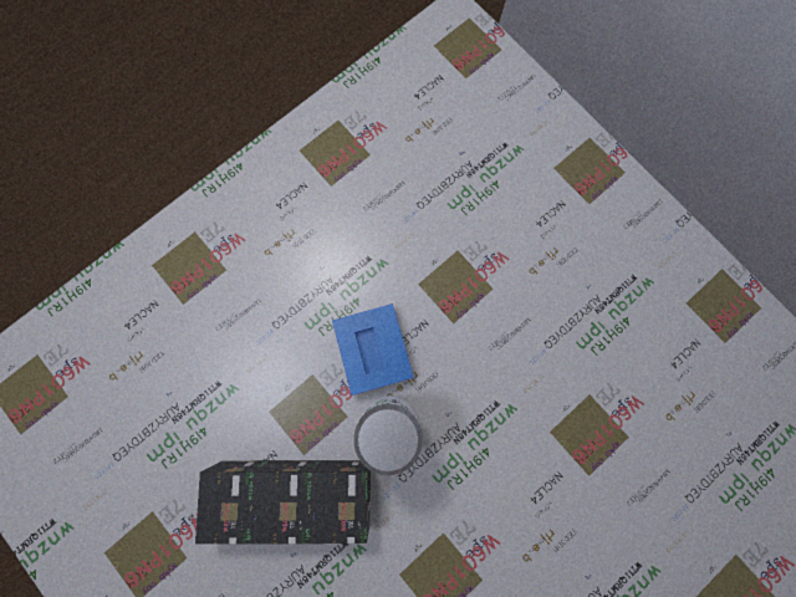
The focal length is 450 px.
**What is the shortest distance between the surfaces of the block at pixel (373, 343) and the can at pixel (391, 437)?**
1.0 centimetres

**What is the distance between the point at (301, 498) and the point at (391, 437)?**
13.0 centimetres

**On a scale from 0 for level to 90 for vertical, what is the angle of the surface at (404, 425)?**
1°

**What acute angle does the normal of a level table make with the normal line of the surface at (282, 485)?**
0°

